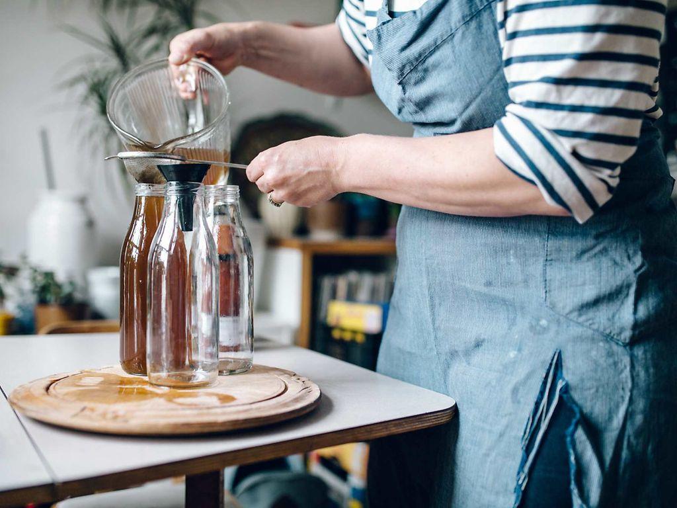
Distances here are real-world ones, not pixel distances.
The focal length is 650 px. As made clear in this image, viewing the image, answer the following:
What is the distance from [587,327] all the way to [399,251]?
0.33 meters

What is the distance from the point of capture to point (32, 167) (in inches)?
90.2

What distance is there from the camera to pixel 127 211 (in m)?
2.50

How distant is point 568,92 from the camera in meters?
0.64

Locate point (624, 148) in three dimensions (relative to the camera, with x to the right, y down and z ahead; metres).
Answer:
(0.29, -0.11, 0.66)

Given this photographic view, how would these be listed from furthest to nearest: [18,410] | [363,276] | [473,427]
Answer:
[363,276], [473,427], [18,410]

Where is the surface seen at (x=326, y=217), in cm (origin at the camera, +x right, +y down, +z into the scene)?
(-5, -15, 266)

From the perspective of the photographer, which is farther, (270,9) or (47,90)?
(270,9)

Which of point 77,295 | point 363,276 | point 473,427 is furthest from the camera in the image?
point 363,276

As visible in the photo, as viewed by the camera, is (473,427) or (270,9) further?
(270,9)

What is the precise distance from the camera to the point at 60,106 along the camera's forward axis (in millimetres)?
2330

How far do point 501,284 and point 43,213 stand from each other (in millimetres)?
1746

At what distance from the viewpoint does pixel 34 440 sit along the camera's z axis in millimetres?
607

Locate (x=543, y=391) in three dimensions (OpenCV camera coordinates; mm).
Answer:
(235, 158, 744)

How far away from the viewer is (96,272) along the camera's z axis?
2.11 m

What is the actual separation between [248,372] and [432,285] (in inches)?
10.6

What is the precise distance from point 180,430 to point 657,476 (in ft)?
1.86

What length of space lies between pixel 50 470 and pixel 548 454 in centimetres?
52

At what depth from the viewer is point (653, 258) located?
77cm

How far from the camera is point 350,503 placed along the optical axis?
1.98m

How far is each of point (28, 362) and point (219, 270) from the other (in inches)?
12.4

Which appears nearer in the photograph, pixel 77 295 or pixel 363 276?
pixel 77 295

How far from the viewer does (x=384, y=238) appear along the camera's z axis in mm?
2791
